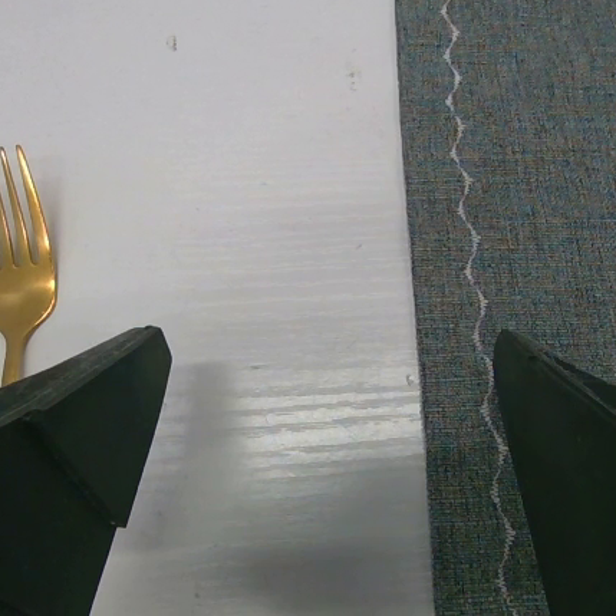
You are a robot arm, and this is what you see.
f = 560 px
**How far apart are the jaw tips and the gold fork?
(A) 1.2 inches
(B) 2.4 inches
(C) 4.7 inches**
(C) 4.7 inches

